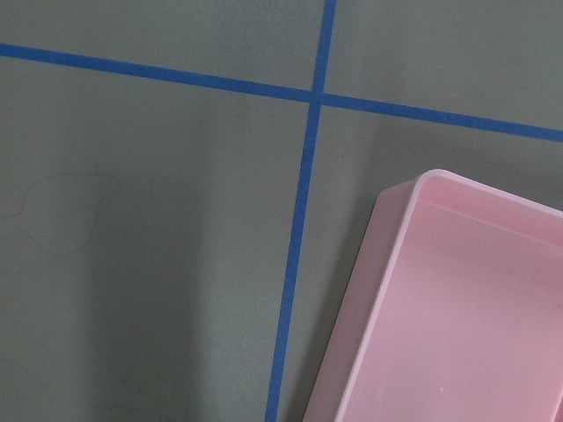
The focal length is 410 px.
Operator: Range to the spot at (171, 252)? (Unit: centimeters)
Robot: 34.6 centimetres from the camera.
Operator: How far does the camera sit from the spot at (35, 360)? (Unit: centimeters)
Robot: Approximately 34.3 centimetres.
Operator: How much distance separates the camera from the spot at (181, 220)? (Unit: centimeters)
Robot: I'd say 34.5 centimetres.
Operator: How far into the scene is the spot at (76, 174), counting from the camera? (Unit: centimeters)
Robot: It's 33.8 centimetres away.
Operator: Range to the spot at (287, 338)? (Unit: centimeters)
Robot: About 35.6 centimetres from the camera.
